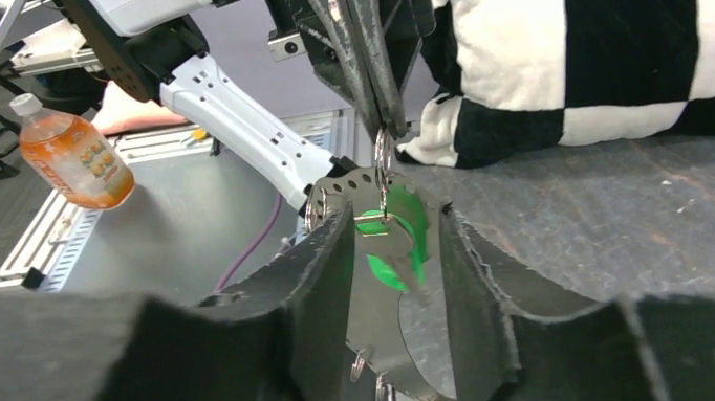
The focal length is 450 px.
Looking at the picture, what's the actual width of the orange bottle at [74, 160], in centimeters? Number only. 10.3
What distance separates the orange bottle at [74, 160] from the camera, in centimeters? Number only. 64.9
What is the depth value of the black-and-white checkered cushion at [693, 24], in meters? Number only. 0.509
